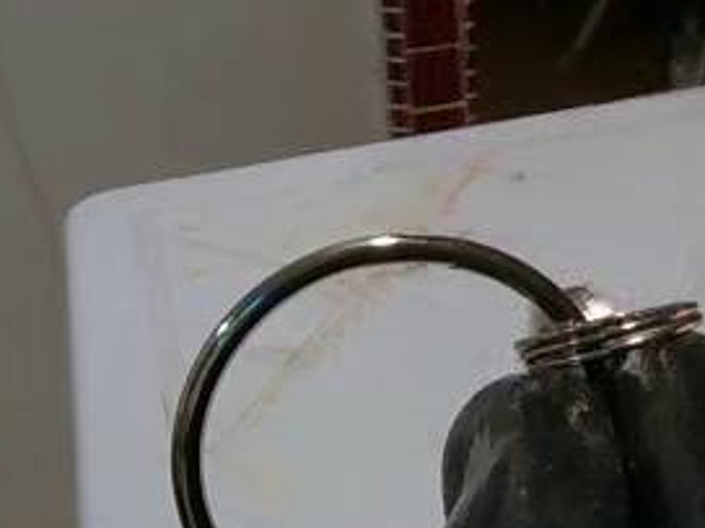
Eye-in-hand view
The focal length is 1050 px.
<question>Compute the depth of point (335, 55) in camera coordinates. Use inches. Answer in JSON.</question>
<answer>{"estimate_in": 33.6}</answer>
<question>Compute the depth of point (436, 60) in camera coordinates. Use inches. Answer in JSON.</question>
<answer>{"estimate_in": 32.8}</answer>
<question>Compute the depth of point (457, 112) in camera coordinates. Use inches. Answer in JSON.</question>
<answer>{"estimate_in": 33.5}</answer>
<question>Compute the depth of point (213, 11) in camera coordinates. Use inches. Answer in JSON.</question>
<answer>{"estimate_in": 33.0}</answer>
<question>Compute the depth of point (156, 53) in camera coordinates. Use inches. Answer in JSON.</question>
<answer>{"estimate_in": 33.4}</answer>
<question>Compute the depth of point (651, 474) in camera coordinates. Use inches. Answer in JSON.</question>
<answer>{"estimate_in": 2.8}</answer>
